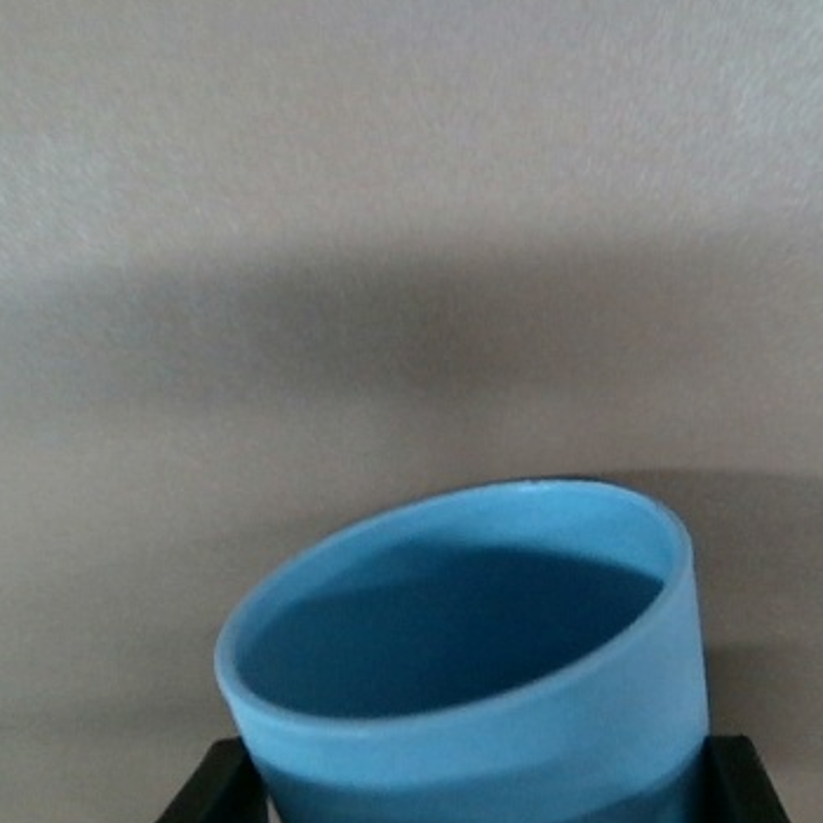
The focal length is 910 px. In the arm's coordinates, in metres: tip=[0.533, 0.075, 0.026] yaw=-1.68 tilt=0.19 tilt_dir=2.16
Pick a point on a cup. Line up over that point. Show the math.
Cup: pixel (471, 741)
Where the gripper would land: (486, 769)
Gap right in the image ≈ 0.007 m
Gap up in the image ≈ 0.032 m
Image right, in the arm's axes = (cos(yaw), sin(yaw)) = (cos(-1.68), sin(-1.68)) = (-0.109, -0.994)
Image up, in the arm's axes = (-sin(yaw), cos(yaw)) = (0.994, -0.109)
Move = gap right × image right + gap up × image up = 0.007 × (-0.109, -0.994) + 0.032 × (0.994, -0.109) = (0.031, -0.010) m
New position = tip + move = (0.533, 0.075) + (0.031, -0.010) = (0.564, 0.065) m
Length of the move = √(0.031² + (-0.010)²) = 0.033 m
Lined up already (within 0.02 m)? 0.033 ≥ 0.02, so no
